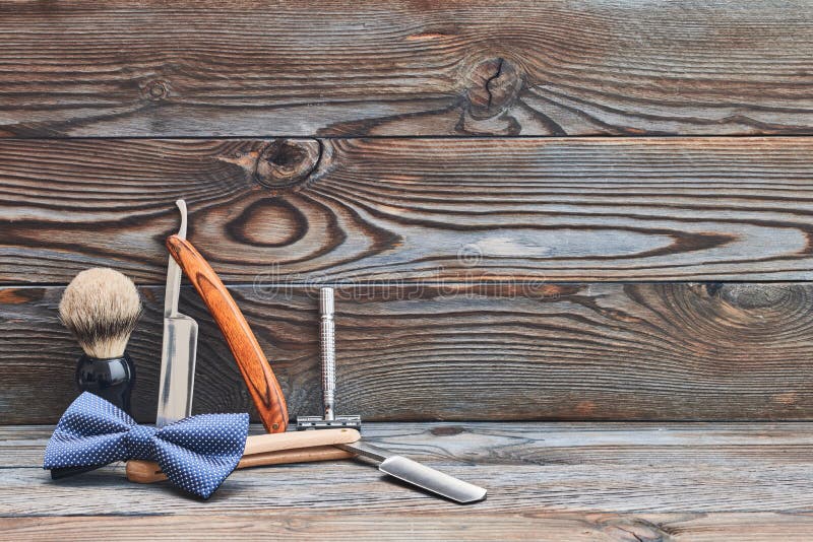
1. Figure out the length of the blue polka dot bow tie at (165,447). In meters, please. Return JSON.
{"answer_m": 0.109}
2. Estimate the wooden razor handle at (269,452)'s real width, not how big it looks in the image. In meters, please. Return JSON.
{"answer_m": 0.018}
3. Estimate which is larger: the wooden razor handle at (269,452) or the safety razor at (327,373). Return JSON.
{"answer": "wooden razor handle"}
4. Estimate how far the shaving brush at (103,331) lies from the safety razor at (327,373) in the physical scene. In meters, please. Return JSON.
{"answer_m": 0.151}
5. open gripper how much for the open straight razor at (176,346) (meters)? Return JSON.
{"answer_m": 0.023}
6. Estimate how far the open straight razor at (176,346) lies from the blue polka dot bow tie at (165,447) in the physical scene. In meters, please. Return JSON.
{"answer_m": 0.110}
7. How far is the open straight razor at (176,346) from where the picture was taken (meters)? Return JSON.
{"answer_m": 0.722}
